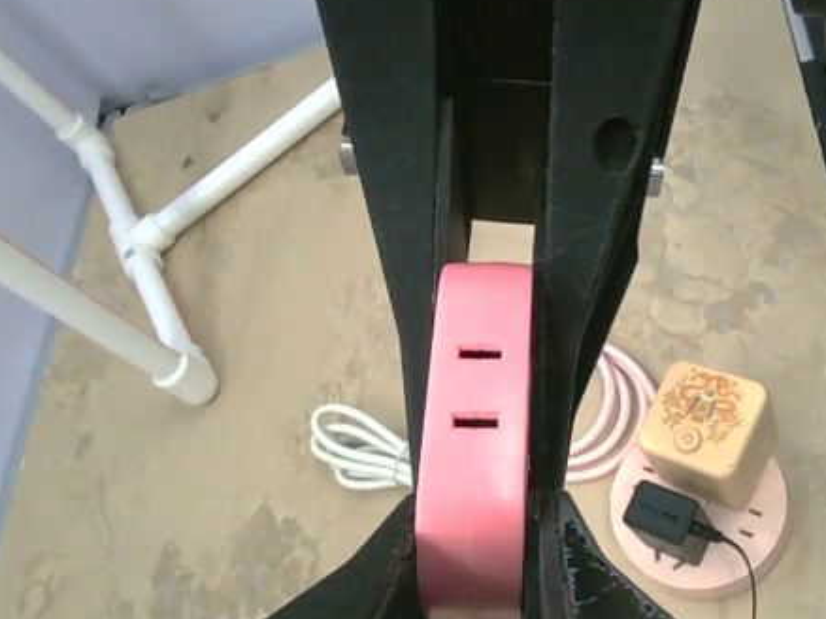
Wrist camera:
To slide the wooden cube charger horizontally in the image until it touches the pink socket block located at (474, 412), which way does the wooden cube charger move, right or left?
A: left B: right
A
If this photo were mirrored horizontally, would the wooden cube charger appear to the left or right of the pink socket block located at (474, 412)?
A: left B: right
A
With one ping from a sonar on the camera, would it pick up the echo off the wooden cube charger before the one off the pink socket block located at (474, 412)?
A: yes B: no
B
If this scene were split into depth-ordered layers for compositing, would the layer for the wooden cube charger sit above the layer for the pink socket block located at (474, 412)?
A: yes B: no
B
